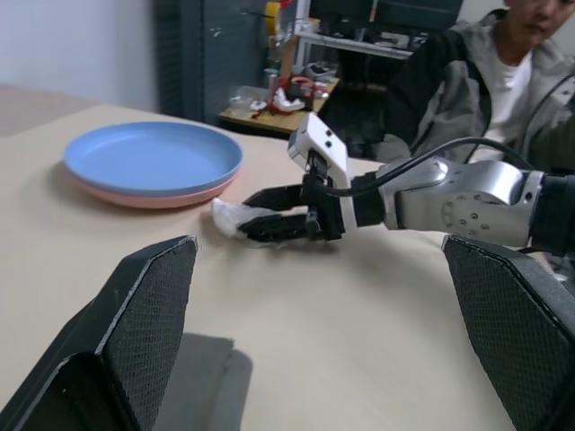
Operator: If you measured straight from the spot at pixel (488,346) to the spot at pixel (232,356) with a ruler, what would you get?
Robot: 154 mm
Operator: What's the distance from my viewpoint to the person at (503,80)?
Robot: 905 mm
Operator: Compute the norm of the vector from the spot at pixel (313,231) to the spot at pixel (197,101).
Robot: 840 mm
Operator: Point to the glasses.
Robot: The camera can't see the glasses from here.
